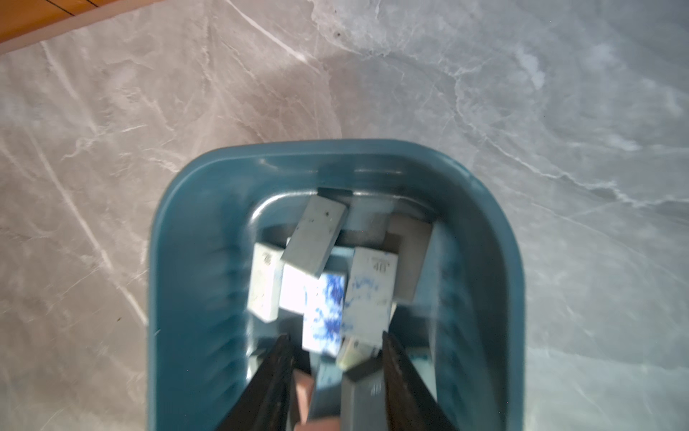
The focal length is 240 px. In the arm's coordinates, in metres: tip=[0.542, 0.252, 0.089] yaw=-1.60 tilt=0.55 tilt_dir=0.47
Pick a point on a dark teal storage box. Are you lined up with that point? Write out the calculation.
Dark teal storage box: pixel (233, 201)
Where the gripper would land: (356, 314)
Gap right in the image ≈ -0.079 m
Gap up in the image ≈ 0.057 m
Image right, in the arm's axes = (cos(yaw), sin(yaw)) = (cos(-1.60), sin(-1.60)) = (-0.029, -1.000)
Image up, in the arm's axes = (-sin(yaw), cos(yaw)) = (1.000, -0.029)
Move = gap right × image right + gap up × image up = -0.079 × (-0.029, -1.000) + 0.057 × (1.000, -0.029) = (0.059, 0.077) m
Target = tip + move = (0.542, 0.252) + (0.059, 0.077) = (0.601, 0.329) m
Distance to move = √(0.059² + 0.077²) = 0.097 m
Lined up (within 0.02 m)? 0.097 ≥ 0.02, so no
